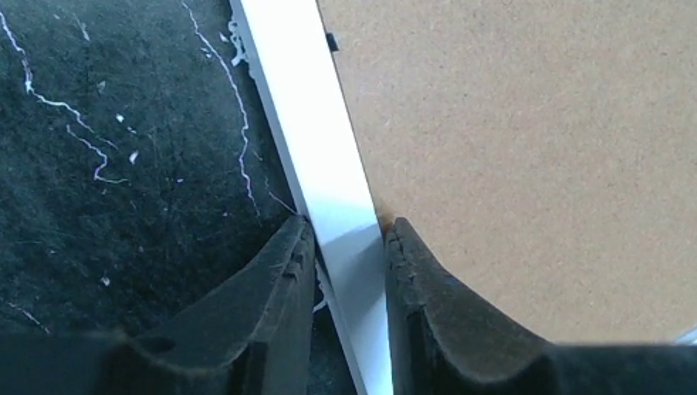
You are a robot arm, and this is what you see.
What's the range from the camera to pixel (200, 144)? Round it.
Roughly 14 centimetres.
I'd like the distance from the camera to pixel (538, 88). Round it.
Roughly 17 centimetres.
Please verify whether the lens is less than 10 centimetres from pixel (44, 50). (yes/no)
No.
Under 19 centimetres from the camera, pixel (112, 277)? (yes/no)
Yes.
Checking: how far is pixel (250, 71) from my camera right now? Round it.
Roughly 14 centimetres.
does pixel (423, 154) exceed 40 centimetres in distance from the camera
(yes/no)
No.
